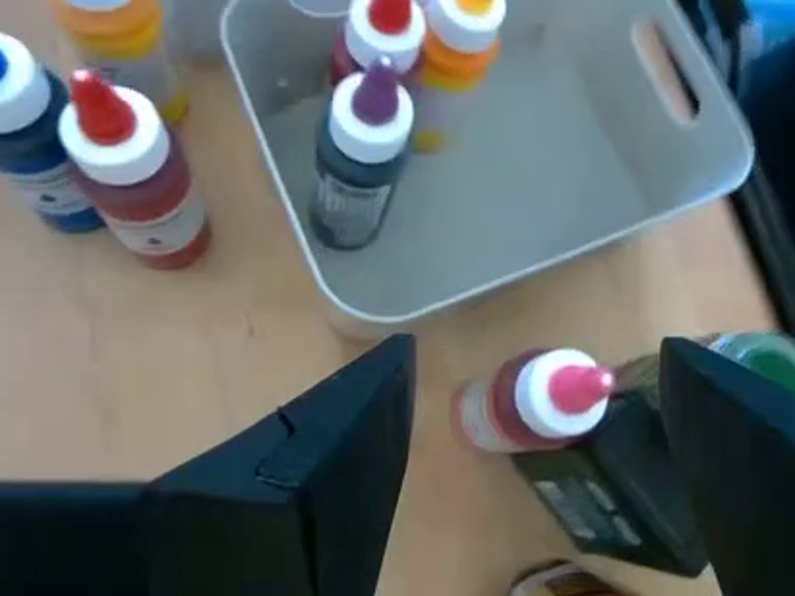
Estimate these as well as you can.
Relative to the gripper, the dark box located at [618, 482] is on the right.
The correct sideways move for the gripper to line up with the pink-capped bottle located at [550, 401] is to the right.
